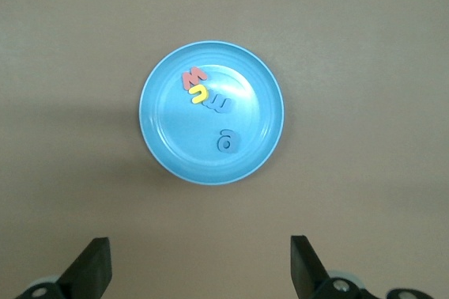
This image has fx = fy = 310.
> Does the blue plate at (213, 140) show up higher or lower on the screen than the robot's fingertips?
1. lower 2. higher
2.
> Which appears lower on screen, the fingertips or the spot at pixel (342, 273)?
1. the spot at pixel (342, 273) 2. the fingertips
1.
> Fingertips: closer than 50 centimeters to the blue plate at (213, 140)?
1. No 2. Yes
2.
